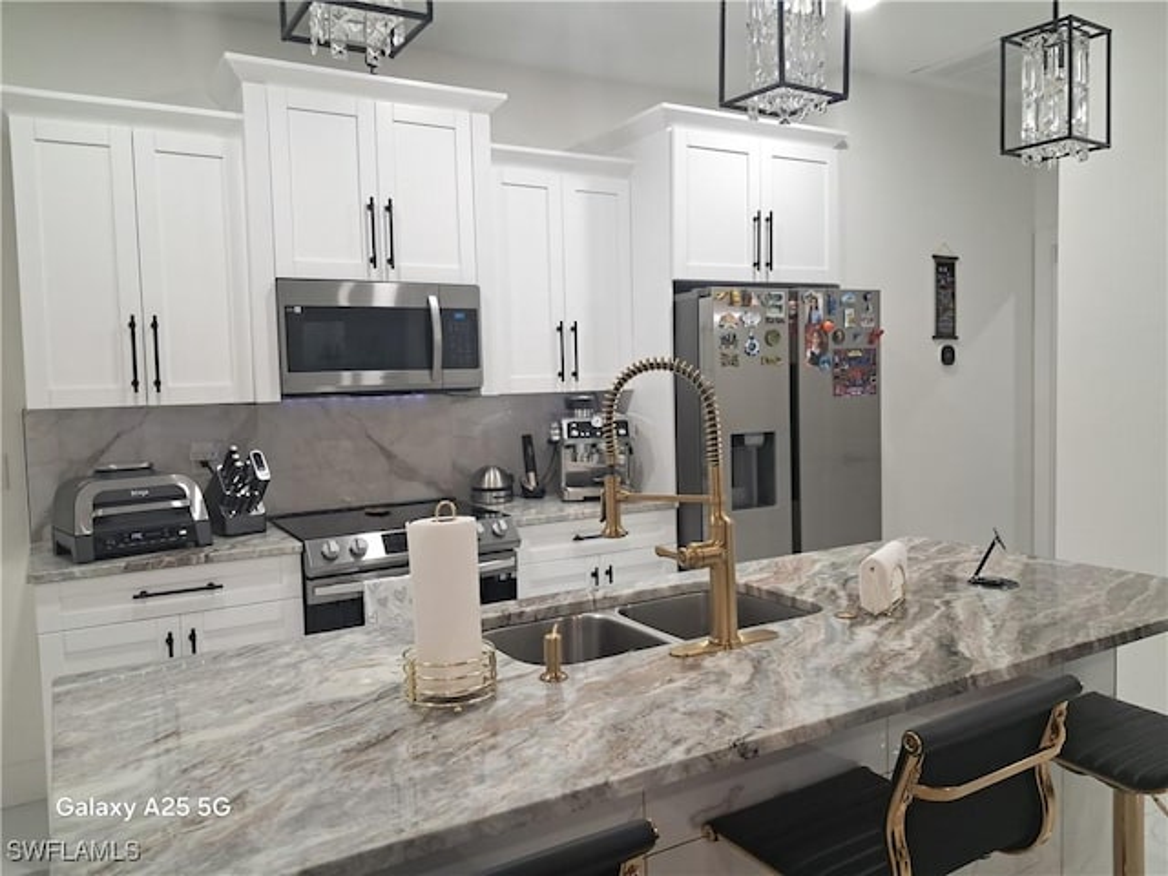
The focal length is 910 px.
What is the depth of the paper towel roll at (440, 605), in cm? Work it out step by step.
Endpoints: (449, 509), (449, 696)
Physical size ≈ 30.3 cm
Size in pixels = 696 - 509 = 187 px
Depth = focal length * physical size / size in pixels = 910 * 30.3 / 187 = 147.4 cm
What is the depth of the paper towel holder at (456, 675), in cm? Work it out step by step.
Endpoints: (403, 674), (498, 674)
Physical size ≈ 15.4 cm
Size in pixels = 498 - 403 = 95 px
Depth = focal length * physical size / size in pixels = 910 * 15.4 / 95 = 147.5 cm
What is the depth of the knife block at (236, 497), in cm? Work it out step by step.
Endpoints: (234, 445), (234, 537)
Physical size ≈ 32.7 cm
Size in pixels = 537 - 445 = 92 px
Depth = focal length * physical size / size in pixels = 910 * 32.7 / 92 = 323.4 cm
